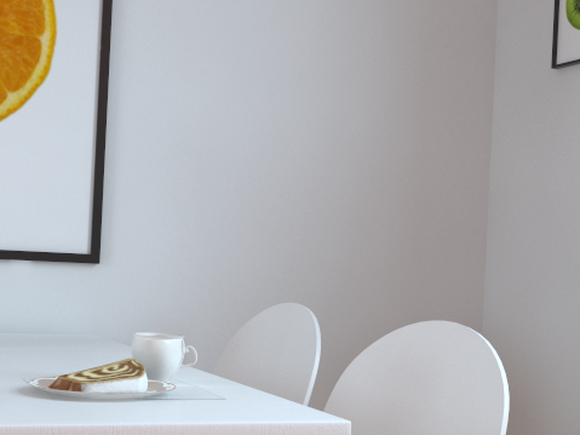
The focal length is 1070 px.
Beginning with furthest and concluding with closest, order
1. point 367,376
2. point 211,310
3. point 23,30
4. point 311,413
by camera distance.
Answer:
1. point 211,310
2. point 23,30
3. point 367,376
4. point 311,413

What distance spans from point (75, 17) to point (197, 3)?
0.99 feet

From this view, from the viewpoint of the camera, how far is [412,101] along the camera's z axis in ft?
9.14

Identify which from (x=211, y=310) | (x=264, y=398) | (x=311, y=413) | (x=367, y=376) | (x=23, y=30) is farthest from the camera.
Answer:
(x=211, y=310)

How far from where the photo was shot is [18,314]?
237 centimetres

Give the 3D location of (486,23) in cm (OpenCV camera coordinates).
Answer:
(52, -51, 288)

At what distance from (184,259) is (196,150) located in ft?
0.85

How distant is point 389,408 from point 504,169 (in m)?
1.18

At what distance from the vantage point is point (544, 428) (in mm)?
2591

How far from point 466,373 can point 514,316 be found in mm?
1087

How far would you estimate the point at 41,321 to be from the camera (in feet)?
7.85

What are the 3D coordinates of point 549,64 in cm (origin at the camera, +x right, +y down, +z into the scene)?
(64, -37, 267)

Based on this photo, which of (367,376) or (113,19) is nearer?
(367,376)

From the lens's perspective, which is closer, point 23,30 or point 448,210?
point 23,30

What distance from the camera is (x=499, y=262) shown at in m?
2.81

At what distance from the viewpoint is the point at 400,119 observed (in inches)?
109

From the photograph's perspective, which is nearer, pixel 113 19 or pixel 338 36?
pixel 113 19

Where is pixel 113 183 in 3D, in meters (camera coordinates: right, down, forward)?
(-0.41, -0.08, 2.47)

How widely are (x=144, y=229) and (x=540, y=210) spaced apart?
3.19 ft

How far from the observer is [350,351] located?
2.70 meters

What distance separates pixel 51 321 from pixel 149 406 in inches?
46.4

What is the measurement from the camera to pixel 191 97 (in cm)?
255

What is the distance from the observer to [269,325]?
234 cm
